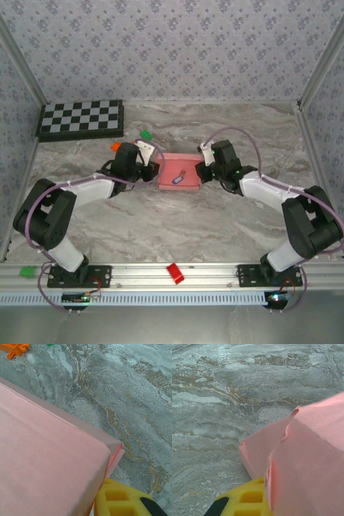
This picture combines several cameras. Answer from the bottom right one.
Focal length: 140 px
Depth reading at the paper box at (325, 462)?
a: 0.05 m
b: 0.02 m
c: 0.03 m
a
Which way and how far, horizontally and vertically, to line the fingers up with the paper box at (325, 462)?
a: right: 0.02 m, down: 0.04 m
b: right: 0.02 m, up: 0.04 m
b
